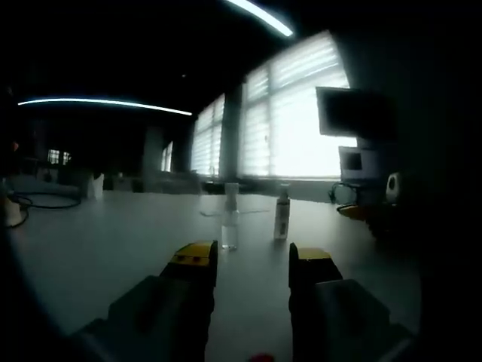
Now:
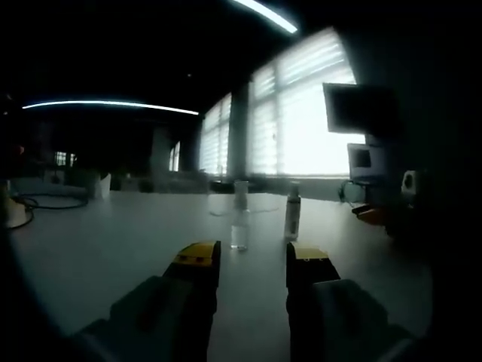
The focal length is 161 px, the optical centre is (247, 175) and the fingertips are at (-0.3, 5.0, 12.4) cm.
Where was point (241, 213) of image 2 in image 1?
[231, 214]
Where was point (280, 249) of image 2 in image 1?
[270, 249]
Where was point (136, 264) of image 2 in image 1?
[131, 264]
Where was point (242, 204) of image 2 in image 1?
[232, 205]
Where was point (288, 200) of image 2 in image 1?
[277, 202]
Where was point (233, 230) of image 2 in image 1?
[223, 230]
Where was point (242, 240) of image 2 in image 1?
[232, 240]
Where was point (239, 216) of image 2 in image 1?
[229, 216]
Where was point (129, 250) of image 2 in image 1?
[124, 249]
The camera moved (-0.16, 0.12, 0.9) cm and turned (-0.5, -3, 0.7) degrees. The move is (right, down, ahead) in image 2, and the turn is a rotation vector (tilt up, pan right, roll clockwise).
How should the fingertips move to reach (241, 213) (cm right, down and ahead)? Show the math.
Match in image 1: (231, 214)
Lens distortion: small
Without the rotation = (231, 214) rotated by (0.5, 3, -0.7) degrees = (240, 213)
Disparity in x = 240 - 241 = -1 px, too small to triangulate
Depth by eye ≈ 27.2 cm
Right of the camera = (x - centre x) · depth / focal length = (241 - 247) · 27.2 / 161 = -1.0 cm
Down from the camera = (y - centre y) · depth / focal length = (213 - 175) · 27.2 / 161 = 6.4 cm
From the fingertips = (right, down, depth) - fingertips = (-1.0, 6.4, 27.2) - (-0.3, 5.0, 12.4) = (-0.7, 1.4, 14.8) cm
Between the fingers? no
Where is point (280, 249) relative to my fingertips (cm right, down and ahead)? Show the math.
Match in image 1: (270, 249)
Lens distortion: small
Without the rotation = (270, 249) rotated by (0.5, 3, -0.7) degrees = (279, 248)
Disparity in x = 279 - 280 = -1 px, too small to triangulate
Depth by eye ≈ 27.1 cm
Right of the camera ≈ 6.1 cm
Down from the camera ≈ 13.6 cm
From the fingertips = (right, down, depth) - fingertips = (6.1, 13.6, 27.1) - (-0.3, 5.0, 12.4) = (6.4, 8.6, 14.7) cm
Between the fingers? no
